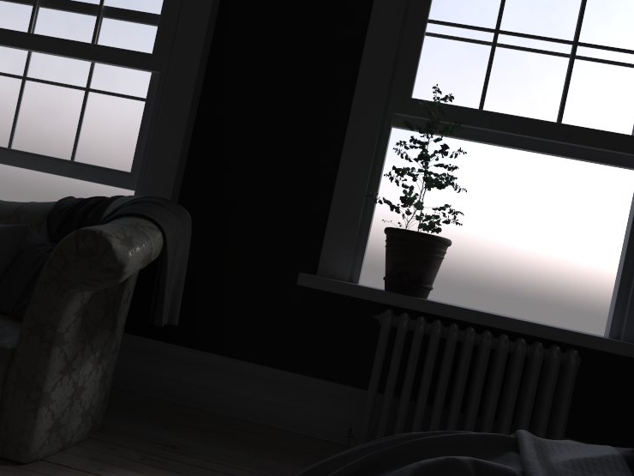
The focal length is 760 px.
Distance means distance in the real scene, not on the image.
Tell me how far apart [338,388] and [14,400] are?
1.99 metres

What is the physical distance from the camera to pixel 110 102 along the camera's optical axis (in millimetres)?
4623

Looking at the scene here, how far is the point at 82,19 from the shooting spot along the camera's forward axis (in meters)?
4.62

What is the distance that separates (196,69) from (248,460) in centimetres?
225

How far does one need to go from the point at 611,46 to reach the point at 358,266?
1822 millimetres

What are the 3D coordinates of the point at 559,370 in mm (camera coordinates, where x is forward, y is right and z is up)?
(4226, 1334, -733)

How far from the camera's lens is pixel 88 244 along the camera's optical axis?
2851mm

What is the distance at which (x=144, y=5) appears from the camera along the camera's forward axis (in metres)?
4.57

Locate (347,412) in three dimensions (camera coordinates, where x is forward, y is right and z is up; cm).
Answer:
(434, 17, -100)

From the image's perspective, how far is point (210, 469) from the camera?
10.9ft

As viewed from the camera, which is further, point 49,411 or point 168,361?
point 168,361

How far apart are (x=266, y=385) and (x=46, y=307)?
181 centimetres

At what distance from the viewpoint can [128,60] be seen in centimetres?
454

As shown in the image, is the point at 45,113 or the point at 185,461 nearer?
the point at 185,461

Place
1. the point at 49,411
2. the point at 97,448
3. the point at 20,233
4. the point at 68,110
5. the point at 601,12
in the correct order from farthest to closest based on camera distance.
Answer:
the point at 68,110 → the point at 601,12 → the point at 20,233 → the point at 97,448 → the point at 49,411

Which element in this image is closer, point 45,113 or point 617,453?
point 617,453

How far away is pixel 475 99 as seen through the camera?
429 cm

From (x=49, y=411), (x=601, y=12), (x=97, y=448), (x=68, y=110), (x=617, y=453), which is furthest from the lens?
(x=68, y=110)

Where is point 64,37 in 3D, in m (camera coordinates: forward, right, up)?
(4.63, -1.55, 1.23)

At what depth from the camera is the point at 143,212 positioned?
325 cm

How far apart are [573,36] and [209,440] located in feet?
9.57

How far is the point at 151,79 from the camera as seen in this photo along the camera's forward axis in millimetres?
4572

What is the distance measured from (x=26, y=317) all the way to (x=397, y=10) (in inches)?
104
